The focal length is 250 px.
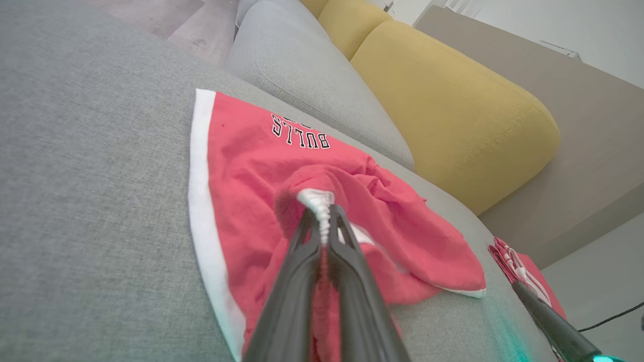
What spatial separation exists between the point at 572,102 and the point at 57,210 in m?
1.186

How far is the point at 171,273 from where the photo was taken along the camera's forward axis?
0.115 metres

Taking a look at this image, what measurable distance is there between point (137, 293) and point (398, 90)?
112.6 cm

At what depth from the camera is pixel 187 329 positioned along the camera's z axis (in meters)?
0.104

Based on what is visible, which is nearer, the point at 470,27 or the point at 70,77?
the point at 70,77

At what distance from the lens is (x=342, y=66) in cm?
91.9

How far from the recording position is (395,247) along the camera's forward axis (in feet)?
0.653

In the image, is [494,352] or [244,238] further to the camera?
[494,352]

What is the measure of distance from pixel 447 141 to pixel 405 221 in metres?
0.632

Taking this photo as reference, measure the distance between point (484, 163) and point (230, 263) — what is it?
78.0 cm

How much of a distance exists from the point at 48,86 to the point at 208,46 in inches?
54.74

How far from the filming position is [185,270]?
119 millimetres

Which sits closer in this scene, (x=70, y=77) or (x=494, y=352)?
(x=70, y=77)

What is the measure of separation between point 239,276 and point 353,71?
1072 mm

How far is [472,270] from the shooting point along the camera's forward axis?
257 mm

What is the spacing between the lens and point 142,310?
0.100m

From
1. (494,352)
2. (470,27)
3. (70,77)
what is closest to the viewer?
(70,77)

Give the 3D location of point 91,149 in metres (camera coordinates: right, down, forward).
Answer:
(-0.125, -0.017, 0.132)

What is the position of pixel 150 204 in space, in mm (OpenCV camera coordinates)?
(-91, 12, 131)

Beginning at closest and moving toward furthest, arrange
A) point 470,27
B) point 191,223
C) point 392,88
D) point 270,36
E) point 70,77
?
point 191,223
point 70,77
point 270,36
point 392,88
point 470,27

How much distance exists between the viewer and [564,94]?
810mm

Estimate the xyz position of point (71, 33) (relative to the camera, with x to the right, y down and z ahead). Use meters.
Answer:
(-0.200, -0.118, 0.192)

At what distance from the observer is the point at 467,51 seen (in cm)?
123.2
